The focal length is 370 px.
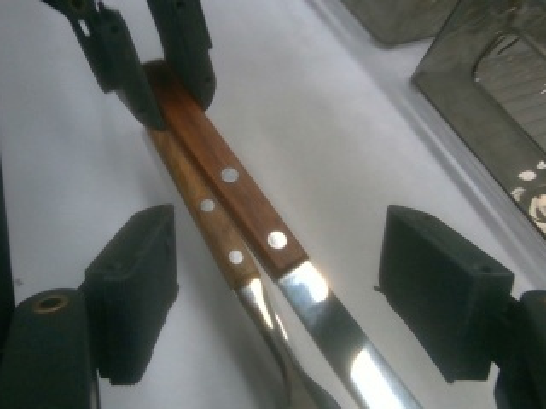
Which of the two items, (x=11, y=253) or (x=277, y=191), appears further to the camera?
(x=277, y=191)

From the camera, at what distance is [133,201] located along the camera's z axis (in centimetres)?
16.8

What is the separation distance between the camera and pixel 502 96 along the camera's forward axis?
198 millimetres

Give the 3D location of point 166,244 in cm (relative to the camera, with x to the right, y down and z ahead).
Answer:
(-2.5, 1.0, 8.6)

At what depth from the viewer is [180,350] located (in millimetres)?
141

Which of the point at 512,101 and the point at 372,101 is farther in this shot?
the point at 372,101

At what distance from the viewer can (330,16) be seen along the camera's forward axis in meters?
0.27

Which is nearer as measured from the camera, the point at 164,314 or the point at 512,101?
the point at 164,314

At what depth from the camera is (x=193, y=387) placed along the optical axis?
0.14 metres

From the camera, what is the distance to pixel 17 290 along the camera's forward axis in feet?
0.45

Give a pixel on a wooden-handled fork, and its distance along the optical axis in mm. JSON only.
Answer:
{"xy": [214, 230], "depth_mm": 156}

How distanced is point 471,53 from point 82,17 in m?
0.19

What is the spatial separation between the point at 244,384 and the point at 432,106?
0.649 feet

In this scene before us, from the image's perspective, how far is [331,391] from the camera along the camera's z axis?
14.5 cm

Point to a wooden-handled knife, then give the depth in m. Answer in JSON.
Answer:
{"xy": [226, 174], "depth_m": 0.110}

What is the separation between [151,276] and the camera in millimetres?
75

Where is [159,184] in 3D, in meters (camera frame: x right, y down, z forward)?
(-0.055, -0.009, 0.175)

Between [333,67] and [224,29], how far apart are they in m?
0.08
